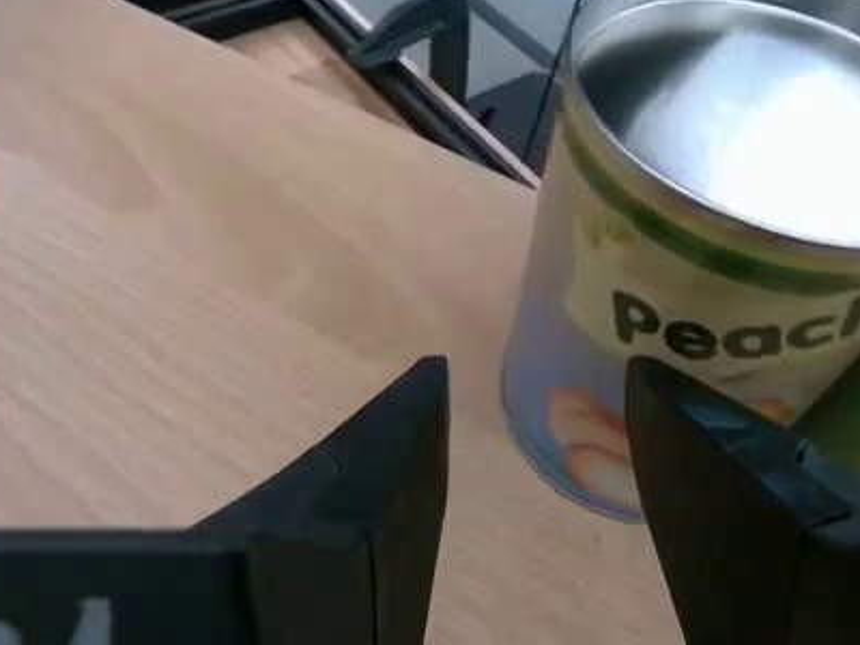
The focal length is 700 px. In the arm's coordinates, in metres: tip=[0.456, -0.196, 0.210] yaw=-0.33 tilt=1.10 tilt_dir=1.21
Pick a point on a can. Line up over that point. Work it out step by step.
Can: pixel (783, 151)
Going straight down, the gripper lands at: (510, 536)
Error right in the picture ≈ 0.030 m
Error up in the picture ≈ 0.018 m
Picture right, in the arm's axes = (cos(yaw), sin(yaw)) = (cos(-0.33), sin(-0.33)) = (0.946, -0.324)
Picture up, in the arm's axes = (-sin(yaw), cos(yaw)) = (0.324, 0.946)
Move = error right · picture right + error up · picture up = 0.030 · (0.946, -0.324) + 0.018 · (0.324, 0.946) = (0.034, 0.007) m
Goal = tip + move = (0.456, -0.196) + (0.034, 0.007) = (0.490, -0.189) m
Length of the move = √(0.034² + 0.007²) = 0.035 m
Already lined up (within 0.02 m)? 0.035 ≥ 0.02, so no
